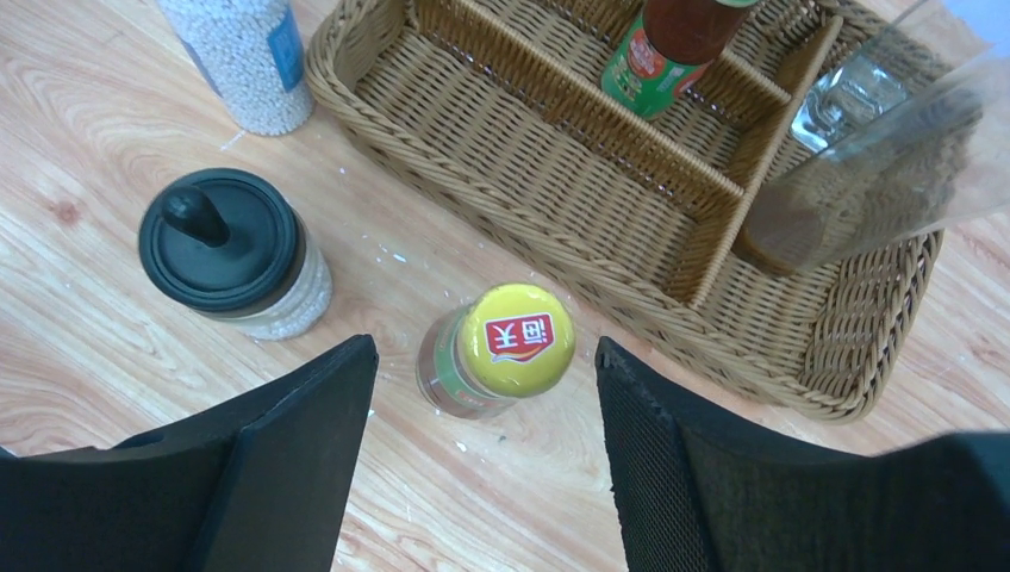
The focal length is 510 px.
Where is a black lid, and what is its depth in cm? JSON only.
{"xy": [222, 241], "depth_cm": 20.6}
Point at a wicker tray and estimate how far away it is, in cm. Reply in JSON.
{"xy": [454, 80], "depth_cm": 35.7}
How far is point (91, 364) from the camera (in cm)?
29.0
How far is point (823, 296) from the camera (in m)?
0.37
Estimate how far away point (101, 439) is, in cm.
28.3
